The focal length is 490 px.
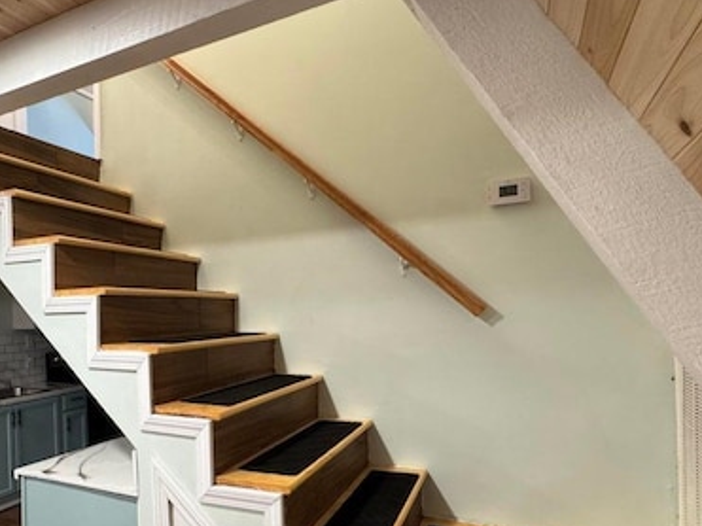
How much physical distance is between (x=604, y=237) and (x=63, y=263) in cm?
166

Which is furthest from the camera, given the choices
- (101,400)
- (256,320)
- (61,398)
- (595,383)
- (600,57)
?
(61,398)

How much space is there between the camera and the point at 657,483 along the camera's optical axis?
2.01 m

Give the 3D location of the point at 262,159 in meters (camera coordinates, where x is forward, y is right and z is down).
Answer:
(2.53, -0.48, -0.51)

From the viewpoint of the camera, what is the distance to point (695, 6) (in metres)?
0.61

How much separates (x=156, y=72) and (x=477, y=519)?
281cm

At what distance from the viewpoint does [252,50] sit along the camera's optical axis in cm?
261

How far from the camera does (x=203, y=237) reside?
260 cm

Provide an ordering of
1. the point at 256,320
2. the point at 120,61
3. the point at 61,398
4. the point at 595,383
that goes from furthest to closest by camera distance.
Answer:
the point at 61,398
the point at 256,320
the point at 595,383
the point at 120,61

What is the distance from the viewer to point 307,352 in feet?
7.84

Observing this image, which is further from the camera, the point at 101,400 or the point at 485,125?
the point at 485,125

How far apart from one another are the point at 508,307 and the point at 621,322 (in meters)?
0.39

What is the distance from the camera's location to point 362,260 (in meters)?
2.35

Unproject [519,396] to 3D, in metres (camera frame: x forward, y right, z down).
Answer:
(2.14, 0.67, 0.57)

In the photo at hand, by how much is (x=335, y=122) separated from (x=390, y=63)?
33 cm

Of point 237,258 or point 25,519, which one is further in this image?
point 237,258

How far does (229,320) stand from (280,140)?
949 mm

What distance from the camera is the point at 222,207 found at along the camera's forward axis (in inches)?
102

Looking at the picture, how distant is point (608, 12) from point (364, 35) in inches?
71.3

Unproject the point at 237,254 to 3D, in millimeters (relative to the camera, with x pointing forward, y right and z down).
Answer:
(2536, -620, -34)

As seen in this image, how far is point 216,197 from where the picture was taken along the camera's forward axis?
259 cm

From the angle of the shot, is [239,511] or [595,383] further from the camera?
[595,383]

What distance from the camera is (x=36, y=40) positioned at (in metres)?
1.28
